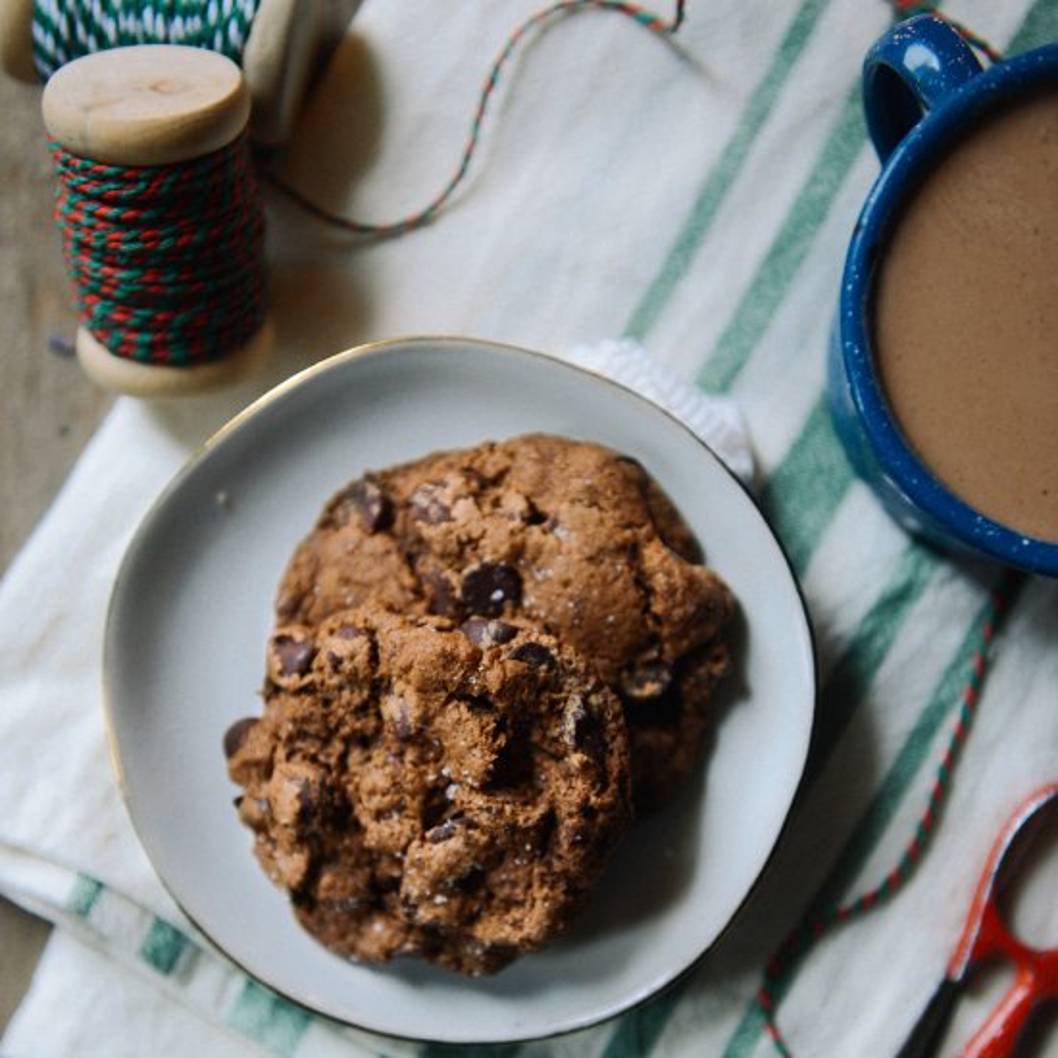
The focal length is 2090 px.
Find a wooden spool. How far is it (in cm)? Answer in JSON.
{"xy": [151, 133], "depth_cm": 41.9}
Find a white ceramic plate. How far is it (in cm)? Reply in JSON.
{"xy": [222, 680], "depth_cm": 46.3}
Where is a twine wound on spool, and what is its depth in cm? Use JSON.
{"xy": [160, 218], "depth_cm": 43.2}
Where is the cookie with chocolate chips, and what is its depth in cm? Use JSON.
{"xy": [539, 574], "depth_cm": 42.6}
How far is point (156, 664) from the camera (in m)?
0.46
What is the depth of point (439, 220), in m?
0.48
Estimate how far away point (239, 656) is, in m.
0.46
